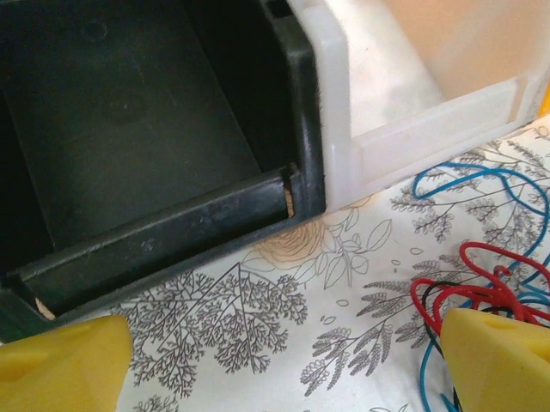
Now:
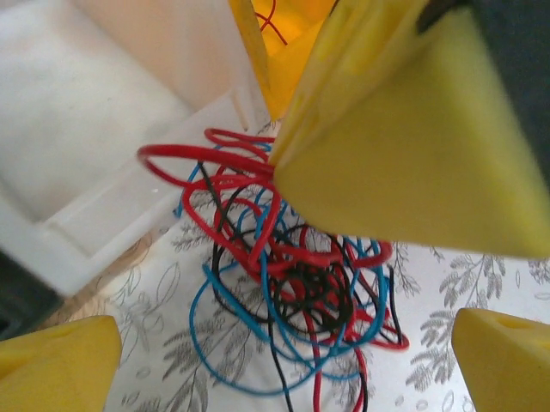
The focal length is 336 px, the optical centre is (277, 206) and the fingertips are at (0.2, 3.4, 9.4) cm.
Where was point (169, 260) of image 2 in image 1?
[385, 214]
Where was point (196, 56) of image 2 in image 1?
[494, 32]
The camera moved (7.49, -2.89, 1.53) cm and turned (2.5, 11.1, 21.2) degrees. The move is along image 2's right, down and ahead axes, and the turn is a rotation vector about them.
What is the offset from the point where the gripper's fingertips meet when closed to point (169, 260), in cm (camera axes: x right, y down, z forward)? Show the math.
Match in image 1: (385, 214)
Lens distortion: small
Without the rotation = (385, 214) rotated by (-2.5, -11.1, -21.2) degrees = (316, 201)
Shift in x = 316 − 169 = 147 px
Pixels from centre = 316 − 277 = 39 px
Depth = (focal length × move right − pixels from centre × move ahead) ÷ shift = (336 × 7.49 − 39 × 1.53) ÷ 147 = (2516.64 − 59.67) ÷ 147 = 2456.97 ÷ 147 = 16.7 cm
Right of the camera = (x − centre x) × depth ÷ focal length = (169 − 277) × 16.7 ÷ 336 = -5.4 cm
Down from the camera = (y − centre y) × depth ÷ focal length = (260 − 206) × 16.7 ÷ 336 = 2.7 cm
From the fingertips = (right, down, depth) − fingertips = (-5.4, 2.7, 16.7) − (0.2, 3.4, 9.4) = (-5.6, -0.7, 7.3) cm
Would the fingertips close on that exact spot? no
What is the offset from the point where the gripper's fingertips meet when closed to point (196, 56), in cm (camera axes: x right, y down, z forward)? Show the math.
Match in image 1: (494, 32)
Lens distortion: small
Without the rotation = (494, 32) rotated by (-2.5, -11.1, -21.2) degrees = (344, 14)
Shift in x = 344 − 196 = 148 px
Pixels from centre = 344 − 277 = 67 px
Depth = (focal length × move right − pixels from centre × move ahead) ÷ shift = (336 × 7.49 − 67 × 1.53) ÷ 148 = (2516.64 − 102.51) ÷ 148 = 2414.13 ÷ 148 = 16.3 cm
Right of the camera = (x − centre x) × depth ÷ focal length = (196 − 277) × 16.3 ÷ 336 = -3.9 cm
Down from the camera = (y − centre y) × depth ÷ focal length = (56 − 206) × 16.3 ÷ 336 = -7.3 cm
From the fingertips = (right, down, depth) − fingertips = (-3.9, -7.3, 16.3) − (0.2, 3.4, 9.4) = (-4.1, -10.7, 6.9) cm
Would the fingertips close on that exact spot? no
